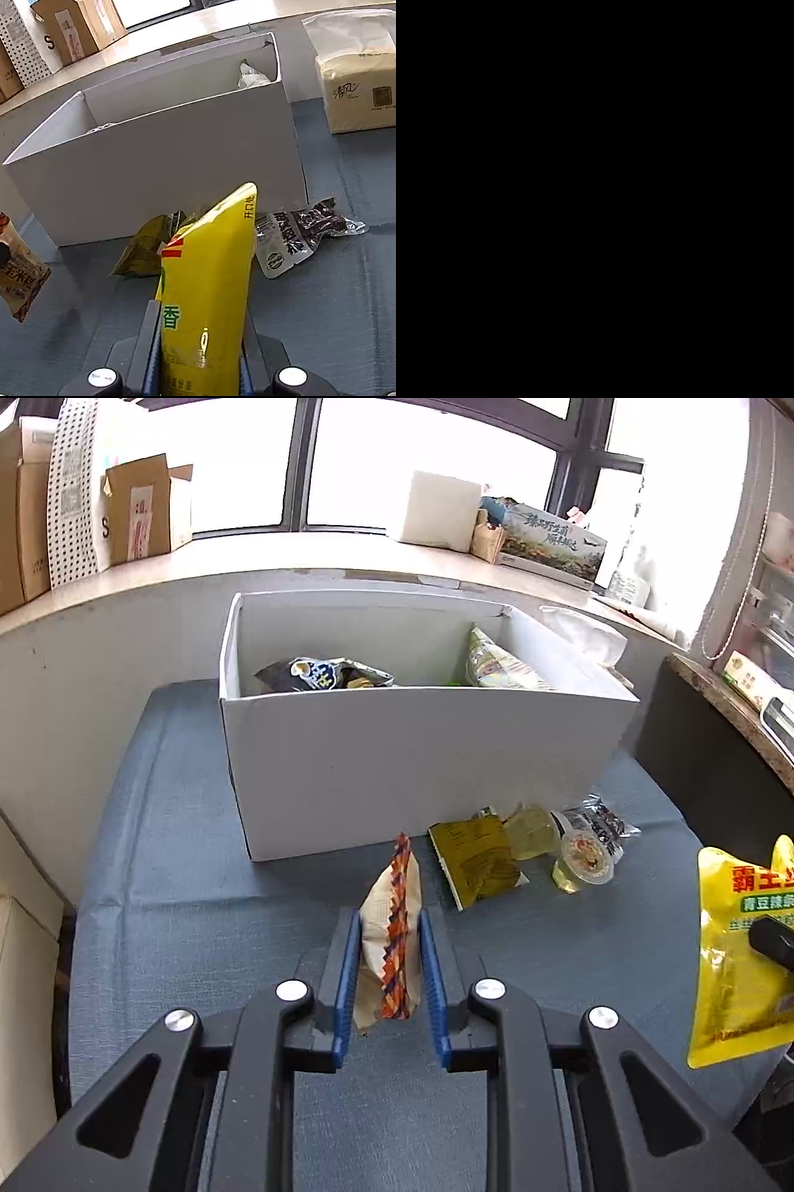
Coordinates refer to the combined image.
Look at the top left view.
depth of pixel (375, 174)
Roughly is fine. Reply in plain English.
The scene depth at pixel (375, 174) is 30 centimetres.
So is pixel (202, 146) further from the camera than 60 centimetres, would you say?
no
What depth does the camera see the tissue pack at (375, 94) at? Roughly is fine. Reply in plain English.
The distance between the camera and the tissue pack at (375, 94) comes out to 34 centimetres.
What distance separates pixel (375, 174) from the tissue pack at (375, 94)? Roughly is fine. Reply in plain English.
The real-world distance between pixel (375, 174) and the tissue pack at (375, 94) is approximately 10 centimetres.
